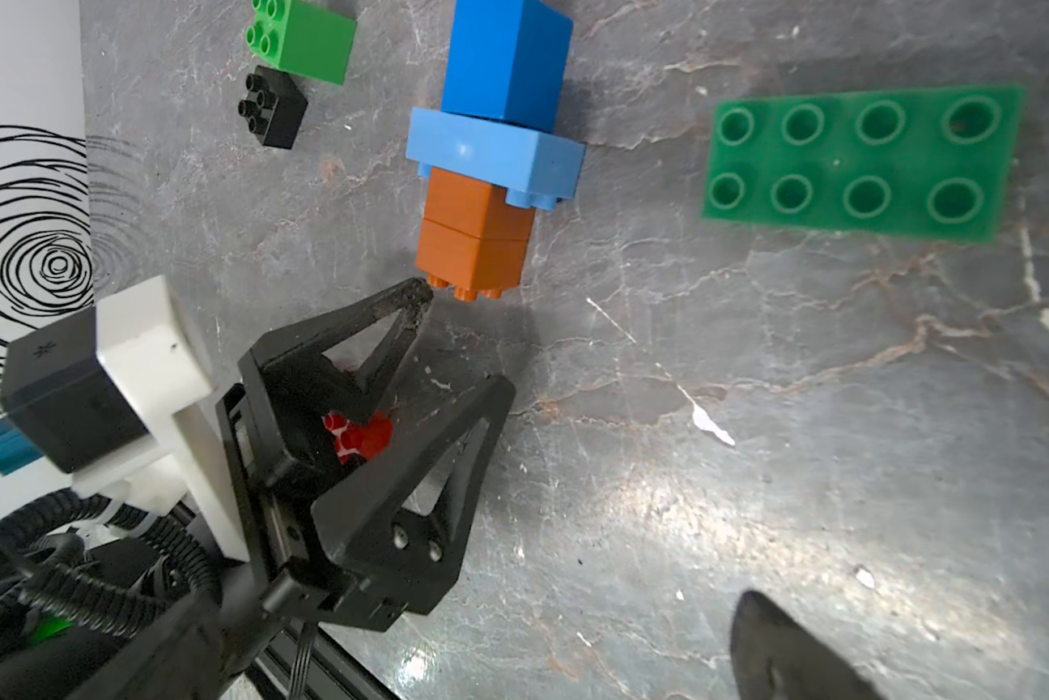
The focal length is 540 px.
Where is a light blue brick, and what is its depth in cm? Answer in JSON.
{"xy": [510, 156], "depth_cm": 18.8}
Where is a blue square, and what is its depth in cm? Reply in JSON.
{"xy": [510, 44], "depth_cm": 18.6}
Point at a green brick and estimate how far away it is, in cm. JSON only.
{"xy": [893, 163], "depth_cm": 12.9}
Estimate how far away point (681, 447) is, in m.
0.188
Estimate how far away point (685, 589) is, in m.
0.190
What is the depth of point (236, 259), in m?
0.393
